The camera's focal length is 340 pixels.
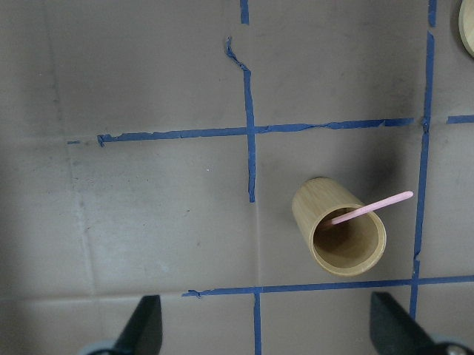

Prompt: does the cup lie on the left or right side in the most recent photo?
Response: right

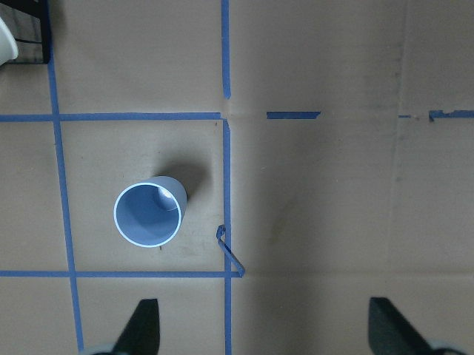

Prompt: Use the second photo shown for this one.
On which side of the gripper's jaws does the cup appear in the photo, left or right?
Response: left

